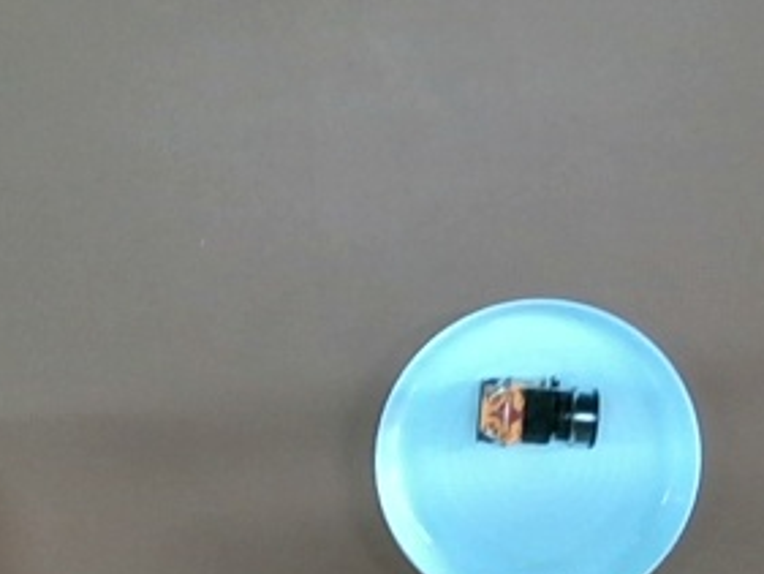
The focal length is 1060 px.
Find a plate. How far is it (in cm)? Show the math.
Pixel: (534, 531)
Edge pixels: (376, 459), (700, 459)
Span in the image = 700 − 376 = 324 px
Actual span ≈ 18.5 cm
Depth = focal length × actual span / span in the image = 1060 × 18.5 / 324 = 60.5 cm
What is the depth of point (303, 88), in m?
0.593
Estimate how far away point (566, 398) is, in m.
0.583
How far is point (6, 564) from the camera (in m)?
0.620
